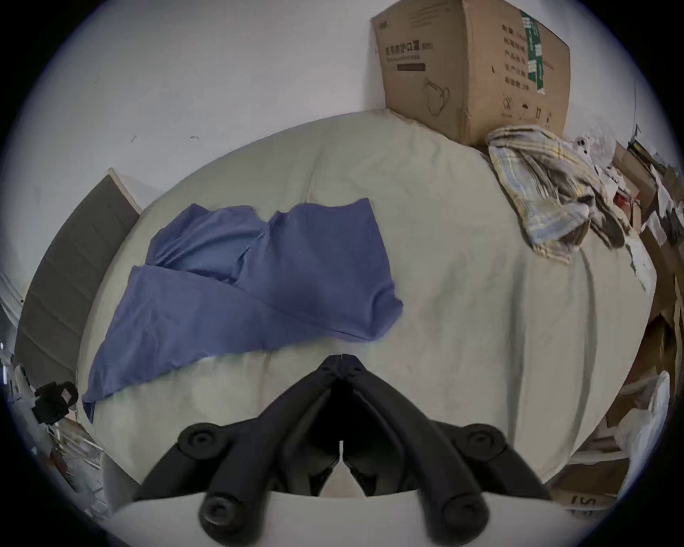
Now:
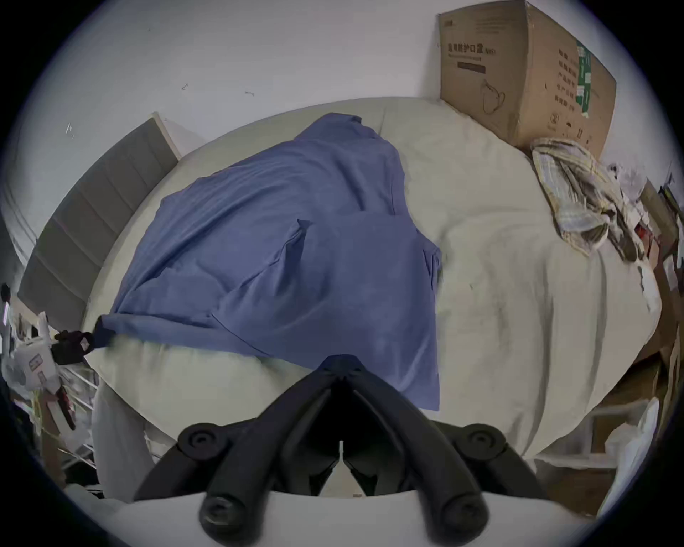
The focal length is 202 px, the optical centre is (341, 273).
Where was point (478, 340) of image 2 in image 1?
hidden
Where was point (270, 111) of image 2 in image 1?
[218, 153]
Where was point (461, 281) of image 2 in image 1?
[398, 358]
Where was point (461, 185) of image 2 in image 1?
[404, 216]
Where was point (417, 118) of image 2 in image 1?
[358, 136]
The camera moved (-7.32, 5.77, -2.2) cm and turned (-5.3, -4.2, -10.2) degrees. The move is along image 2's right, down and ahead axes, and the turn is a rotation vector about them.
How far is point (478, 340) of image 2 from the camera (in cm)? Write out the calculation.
Same point in image 1: hidden, so can't triangulate
Estimated depth ≈ 14.9 cm
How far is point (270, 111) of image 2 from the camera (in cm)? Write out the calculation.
Same point in image 1: (218, 153)
Lens distortion: too large to triangulate
Estimated depth ≈ 75.5 cm
